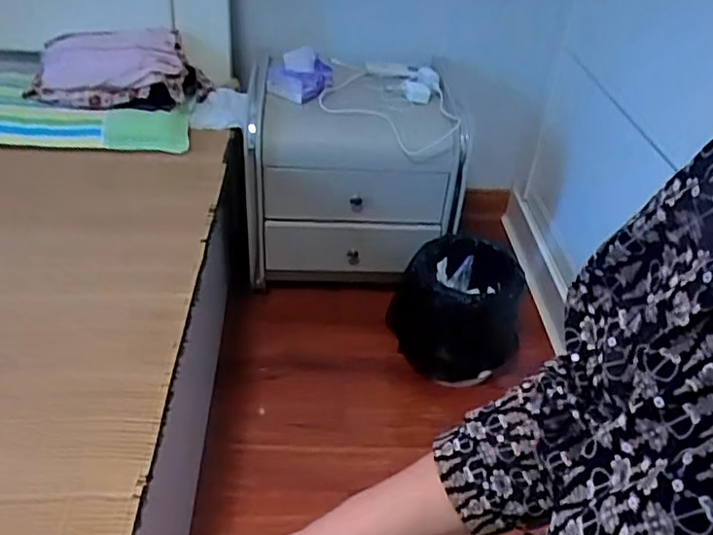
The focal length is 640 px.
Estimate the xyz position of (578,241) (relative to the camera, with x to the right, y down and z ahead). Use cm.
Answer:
(57.2, -6.6, 164.5)

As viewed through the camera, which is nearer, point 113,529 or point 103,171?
point 113,529

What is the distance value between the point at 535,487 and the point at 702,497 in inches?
8.40

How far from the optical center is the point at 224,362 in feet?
4.71

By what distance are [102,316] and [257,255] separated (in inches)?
24.16

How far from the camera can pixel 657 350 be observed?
10.29 inches

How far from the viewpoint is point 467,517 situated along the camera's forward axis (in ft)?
1.42

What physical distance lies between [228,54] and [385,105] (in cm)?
39.3

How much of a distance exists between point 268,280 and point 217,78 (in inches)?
21.65

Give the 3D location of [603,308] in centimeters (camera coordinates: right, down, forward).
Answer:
(13.5, 2.3, 34.8)

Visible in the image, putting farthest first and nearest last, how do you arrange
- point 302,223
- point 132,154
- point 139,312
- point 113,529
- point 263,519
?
point 302,223 → point 132,154 → point 263,519 → point 139,312 → point 113,529

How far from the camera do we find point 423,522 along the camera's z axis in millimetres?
436

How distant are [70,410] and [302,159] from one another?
816 mm

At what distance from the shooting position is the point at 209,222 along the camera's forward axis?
112.2cm

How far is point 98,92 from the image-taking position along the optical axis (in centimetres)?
135.2

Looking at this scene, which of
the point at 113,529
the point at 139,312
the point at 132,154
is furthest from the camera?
the point at 132,154

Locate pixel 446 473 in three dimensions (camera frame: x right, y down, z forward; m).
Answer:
(0.062, 0.141, 0.437)

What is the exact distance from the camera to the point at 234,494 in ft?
3.81

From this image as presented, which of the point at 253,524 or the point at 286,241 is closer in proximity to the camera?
the point at 253,524

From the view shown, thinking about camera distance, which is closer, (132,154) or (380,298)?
(132,154)

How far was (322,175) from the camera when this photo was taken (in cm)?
144.7

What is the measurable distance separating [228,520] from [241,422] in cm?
20.7

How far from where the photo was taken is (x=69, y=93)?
1.36 m
